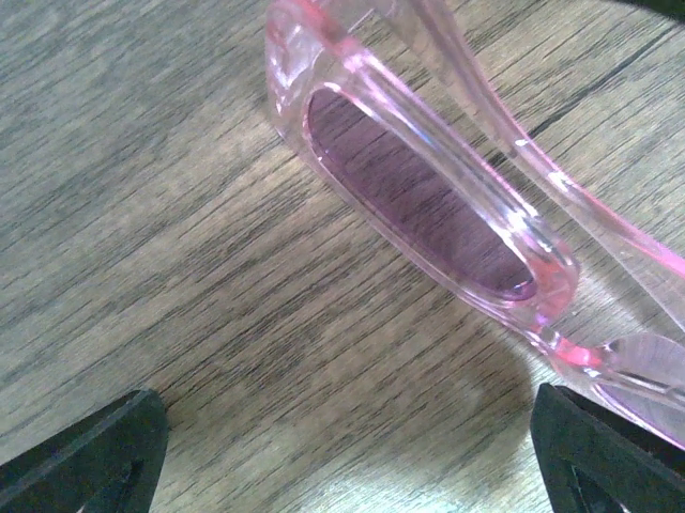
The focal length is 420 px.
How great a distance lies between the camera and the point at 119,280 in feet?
0.314

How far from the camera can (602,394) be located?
10.1cm

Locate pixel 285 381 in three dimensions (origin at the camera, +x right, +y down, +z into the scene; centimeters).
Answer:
(-1.4, 2.8, 9.8)

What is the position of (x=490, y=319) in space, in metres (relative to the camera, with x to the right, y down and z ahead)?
(0.034, 0.014, 0.099)

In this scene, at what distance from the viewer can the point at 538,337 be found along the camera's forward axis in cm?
9.9

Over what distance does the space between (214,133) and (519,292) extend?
7.9 cm

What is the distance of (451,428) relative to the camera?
0.329ft

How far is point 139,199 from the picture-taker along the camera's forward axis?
0.310 feet

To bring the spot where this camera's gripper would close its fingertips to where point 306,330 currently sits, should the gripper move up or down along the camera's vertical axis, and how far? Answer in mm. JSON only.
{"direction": "up", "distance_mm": 18}

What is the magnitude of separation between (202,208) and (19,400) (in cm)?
6.2

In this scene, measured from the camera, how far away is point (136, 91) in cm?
9.3

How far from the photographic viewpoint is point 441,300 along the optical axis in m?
0.098

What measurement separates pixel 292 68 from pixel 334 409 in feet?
0.260

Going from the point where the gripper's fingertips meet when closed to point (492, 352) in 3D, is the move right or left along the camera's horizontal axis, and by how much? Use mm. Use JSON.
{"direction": "right", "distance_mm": 34}

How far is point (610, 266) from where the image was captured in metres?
0.099

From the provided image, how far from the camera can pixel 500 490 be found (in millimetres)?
102

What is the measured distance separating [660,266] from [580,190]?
0.027 meters

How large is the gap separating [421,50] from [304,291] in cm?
6.1

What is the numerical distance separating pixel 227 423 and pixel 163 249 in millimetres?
43

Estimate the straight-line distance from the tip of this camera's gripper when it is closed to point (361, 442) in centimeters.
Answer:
1.1

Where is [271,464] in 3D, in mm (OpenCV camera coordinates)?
(-18, 49, 100)

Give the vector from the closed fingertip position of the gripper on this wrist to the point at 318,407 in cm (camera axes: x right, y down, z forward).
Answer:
(-0.7, 0.0, 0.4)
